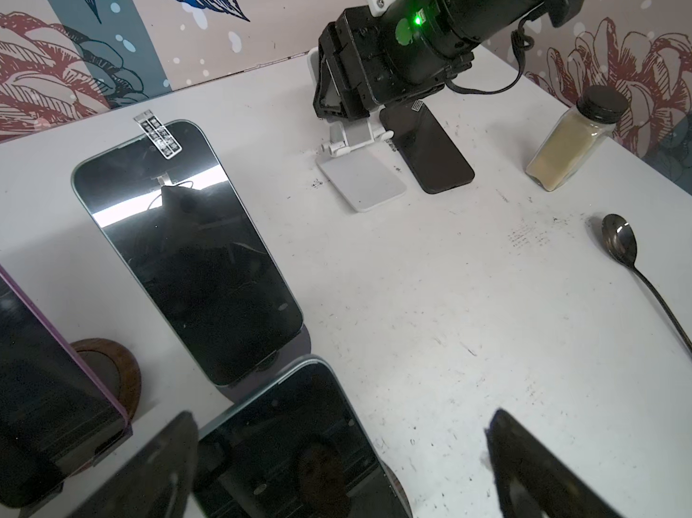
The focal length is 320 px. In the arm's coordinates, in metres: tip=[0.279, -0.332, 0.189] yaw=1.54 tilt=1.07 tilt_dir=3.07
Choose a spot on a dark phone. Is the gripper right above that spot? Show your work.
Dark phone: pixel (297, 446)
Where the gripper would land: (331, 440)
Offset right in the image ≈ -0.016 m
Offset up in the image ≈ -0.002 m
Image right, in the arm's axes = (cos(yaw), sin(yaw)) = (cos(1.54), sin(1.54)) = (0.031, 1.000)
Image up, in the arm's axes = (-sin(yaw), cos(yaw)) = (-1.000, 0.031)
Move = offset right × image right + offset up × image up = -0.016 × (0.031, 1.000) + (-0.002) × (-1.000, 0.031) = (0.002, -0.016) m
New position = tip + move = (0.279, -0.332) + (0.002, -0.016) = (0.281, -0.348) m
Length of the move = √(0.002² + (-0.016)²) = 0.016 m
Lined up (within 0.02 m)? 0.016 < 0.02, so yes
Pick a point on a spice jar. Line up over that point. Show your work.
Spice jar: pixel (575, 138)
Where the gripper would land: (331, 440)
Offset right in the image ≈ 0.258 m
Offset up in the image ≈ 0.263 m
Image right, in the arm's axes = (cos(yaw), sin(yaw)) = (cos(1.54), sin(1.54)) = (0.031, 1.000)
Image up, in the arm's axes = (-sin(yaw), cos(yaw)) = (-1.000, 0.031)
Move = offset right × image right + offset up × image up = 0.258 × (0.031, 1.000) + 0.263 × (-1.000, 0.031) = (-0.255, 0.266) m
New position = tip + move = (0.279, -0.332) + (-0.255, 0.266) = (0.024, -0.066) m
Length of the move = √((-0.255)² + 0.266²) = 0.368 m
Already lined up (within 0.02 m)? 0.368 ≥ 0.02, so no
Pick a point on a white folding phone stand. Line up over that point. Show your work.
White folding phone stand: pixel (362, 181)
Where the gripper would land: (331, 440)
Offset right in the image ≈ 0.038 m
Offset up in the image ≈ 0.262 m
Image right, in the arm's axes = (cos(yaw), sin(yaw)) = (cos(1.54), sin(1.54)) = (0.031, 1.000)
Image up, in the arm's axes = (-sin(yaw), cos(yaw)) = (-1.000, 0.031)
Move = offset right × image right + offset up × image up = 0.038 × (0.031, 1.000) + 0.262 × (-1.000, 0.031) = (-0.261, 0.046) m
New position = tip + move = (0.279, -0.332) + (-0.261, 0.046) = (0.018, -0.286) m
Length of the move = √((-0.261)² + 0.046²) = 0.265 m
Already lined up (within 0.02 m)? 0.265 ≥ 0.02, so no
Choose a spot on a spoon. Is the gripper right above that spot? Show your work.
Spoon: pixel (674, 320)
Where the gripper would land: (331, 440)
Offset right in the image ≈ 0.337 m
Offset up in the image ≈ 0.102 m
Image right, in the arm's axes = (cos(yaw), sin(yaw)) = (cos(1.54), sin(1.54)) = (0.031, 1.000)
Image up, in the arm's axes = (-sin(yaw), cos(yaw)) = (-1.000, 0.031)
Move = offset right × image right + offset up × image up = 0.337 × (0.031, 1.000) + 0.102 × (-1.000, 0.031) = (-0.092, 0.340) m
New position = tip + move = (0.279, -0.332) + (-0.092, 0.340) = (0.187, 0.008) m
Length of the move = √((-0.092)² + 0.340²) = 0.352 m
Lined up (within 0.02 m)? 0.352 ≥ 0.02, so no
